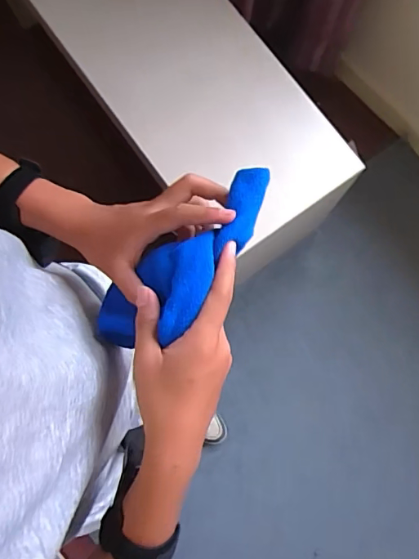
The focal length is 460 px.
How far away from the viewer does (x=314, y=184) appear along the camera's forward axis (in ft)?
3.620

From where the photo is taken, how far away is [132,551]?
363 mm

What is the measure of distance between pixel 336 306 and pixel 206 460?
0.680m

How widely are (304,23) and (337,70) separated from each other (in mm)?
191

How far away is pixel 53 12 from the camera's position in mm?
1486

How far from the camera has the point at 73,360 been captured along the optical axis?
1.135 ft

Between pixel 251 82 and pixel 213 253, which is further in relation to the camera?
pixel 251 82

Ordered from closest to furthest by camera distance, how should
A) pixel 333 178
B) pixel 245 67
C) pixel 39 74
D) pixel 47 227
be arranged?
1. pixel 47 227
2. pixel 333 178
3. pixel 245 67
4. pixel 39 74

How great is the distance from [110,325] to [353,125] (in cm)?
155.2

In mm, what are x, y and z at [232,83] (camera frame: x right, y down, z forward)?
(67, -572, 1369)

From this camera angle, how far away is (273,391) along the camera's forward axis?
1.560m

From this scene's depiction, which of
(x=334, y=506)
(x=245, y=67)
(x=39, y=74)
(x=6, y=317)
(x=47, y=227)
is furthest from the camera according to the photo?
(x=39, y=74)

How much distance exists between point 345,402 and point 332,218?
2.098ft

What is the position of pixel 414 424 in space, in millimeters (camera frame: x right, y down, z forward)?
(696, 492, 1560)

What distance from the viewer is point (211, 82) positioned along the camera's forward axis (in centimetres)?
141.6

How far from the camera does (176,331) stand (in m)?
0.358

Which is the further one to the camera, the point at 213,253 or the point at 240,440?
the point at 240,440

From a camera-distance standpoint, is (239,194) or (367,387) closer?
(239,194)

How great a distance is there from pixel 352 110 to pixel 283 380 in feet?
3.270

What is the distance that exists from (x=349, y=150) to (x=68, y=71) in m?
1.215

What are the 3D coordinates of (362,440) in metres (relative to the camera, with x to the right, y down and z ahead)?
(0.516, 0.543, 1.556)

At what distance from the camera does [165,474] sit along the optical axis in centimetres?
35.0

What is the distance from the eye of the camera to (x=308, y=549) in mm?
1407
